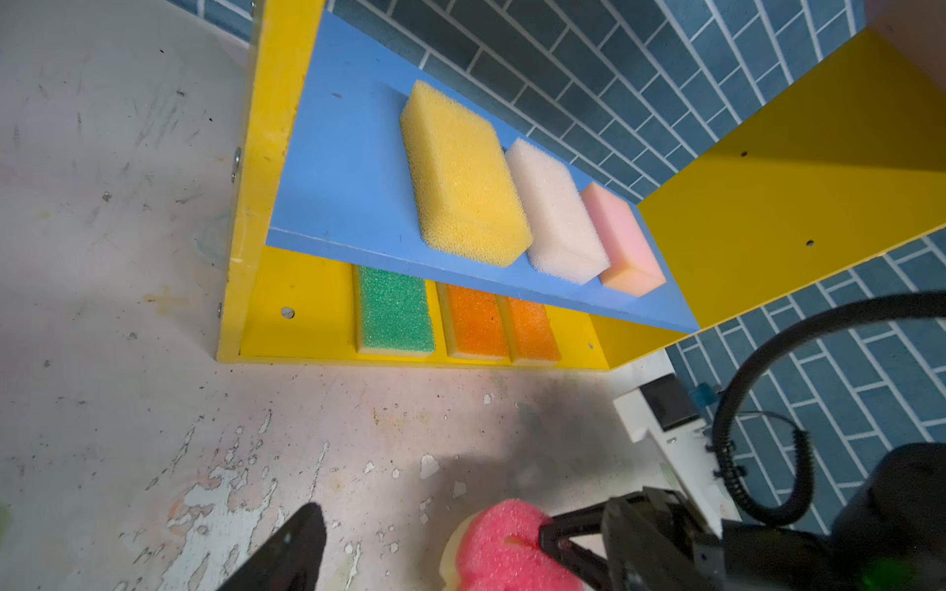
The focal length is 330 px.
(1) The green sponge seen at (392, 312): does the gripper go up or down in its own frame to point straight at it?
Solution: Down
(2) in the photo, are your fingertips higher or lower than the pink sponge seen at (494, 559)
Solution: Higher
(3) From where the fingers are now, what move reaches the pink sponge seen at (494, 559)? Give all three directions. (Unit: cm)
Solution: Right by 2.3 cm / down by 12.9 cm / forward by 6.3 cm
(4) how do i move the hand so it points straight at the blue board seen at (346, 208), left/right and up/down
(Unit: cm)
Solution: Left by 5.7 cm / up by 6.0 cm
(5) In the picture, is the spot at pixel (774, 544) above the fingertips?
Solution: No
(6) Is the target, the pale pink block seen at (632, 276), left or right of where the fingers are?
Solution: Right
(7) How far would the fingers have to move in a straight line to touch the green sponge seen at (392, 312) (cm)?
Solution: About 22.3 cm
